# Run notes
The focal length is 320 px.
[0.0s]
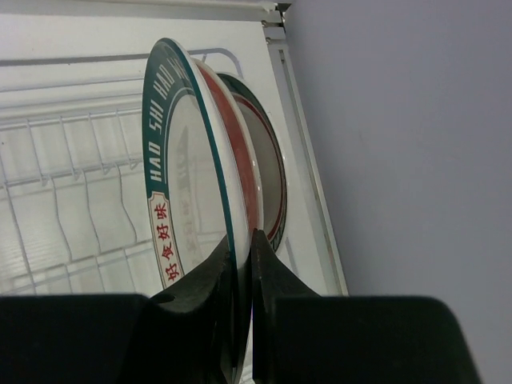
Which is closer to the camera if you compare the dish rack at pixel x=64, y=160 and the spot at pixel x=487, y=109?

Closer: the spot at pixel x=487, y=109

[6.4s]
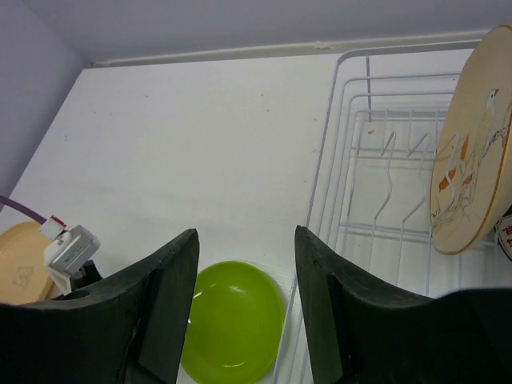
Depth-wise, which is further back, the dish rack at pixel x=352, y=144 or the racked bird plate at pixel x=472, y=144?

The dish rack is further away.

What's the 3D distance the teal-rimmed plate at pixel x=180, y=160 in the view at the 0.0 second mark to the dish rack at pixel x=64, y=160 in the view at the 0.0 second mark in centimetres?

That's roughly 20.7 centimeters.

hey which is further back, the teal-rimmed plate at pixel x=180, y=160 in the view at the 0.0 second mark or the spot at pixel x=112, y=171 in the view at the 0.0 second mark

The spot at pixel x=112, y=171 in the view at the 0.0 second mark is the farther one.

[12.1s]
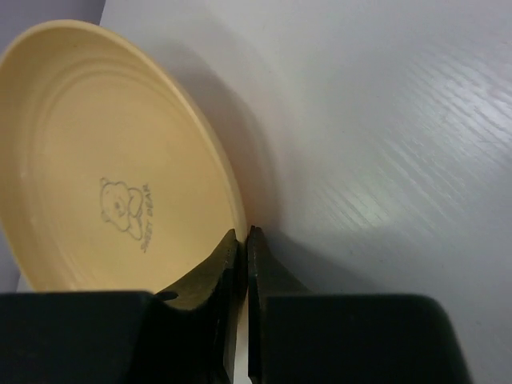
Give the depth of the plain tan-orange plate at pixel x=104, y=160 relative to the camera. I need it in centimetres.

I'd say 18.8 centimeters.

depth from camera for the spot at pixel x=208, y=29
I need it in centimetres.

I'd estimate 15.8 centimeters.

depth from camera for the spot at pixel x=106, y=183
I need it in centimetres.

Its depth is about 19.3 centimeters.

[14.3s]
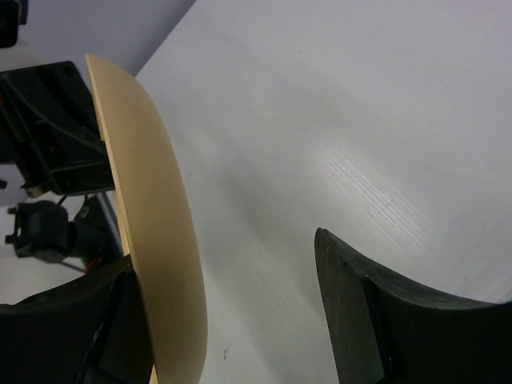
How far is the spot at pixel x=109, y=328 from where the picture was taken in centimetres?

Roughly 7.8 centimeters from the viewpoint.

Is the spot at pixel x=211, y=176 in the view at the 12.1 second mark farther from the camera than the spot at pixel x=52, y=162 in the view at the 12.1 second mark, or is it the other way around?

It would be the spot at pixel x=52, y=162 in the view at the 12.1 second mark.

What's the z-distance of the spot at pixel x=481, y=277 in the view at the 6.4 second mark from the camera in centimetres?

The depth is 33.2 centimeters.

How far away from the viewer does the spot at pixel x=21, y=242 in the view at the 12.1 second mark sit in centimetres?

Close to 21.5 centimeters.

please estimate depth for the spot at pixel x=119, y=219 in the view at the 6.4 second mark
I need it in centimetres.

About 53.9 centimeters from the camera.

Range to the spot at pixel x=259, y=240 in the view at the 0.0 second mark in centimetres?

I'd estimate 12.4 centimeters.

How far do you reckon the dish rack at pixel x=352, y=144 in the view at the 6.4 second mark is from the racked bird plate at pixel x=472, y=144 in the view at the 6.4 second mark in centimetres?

17.5 centimeters or so.

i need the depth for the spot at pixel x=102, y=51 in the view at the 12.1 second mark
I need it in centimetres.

About 15.1 centimeters from the camera.

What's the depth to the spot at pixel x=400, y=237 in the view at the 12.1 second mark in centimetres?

Approximately 10.3 centimeters.

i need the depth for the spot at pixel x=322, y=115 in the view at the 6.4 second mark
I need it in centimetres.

Maybe 48.8 centimeters.

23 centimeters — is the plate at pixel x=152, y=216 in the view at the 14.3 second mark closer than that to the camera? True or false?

true

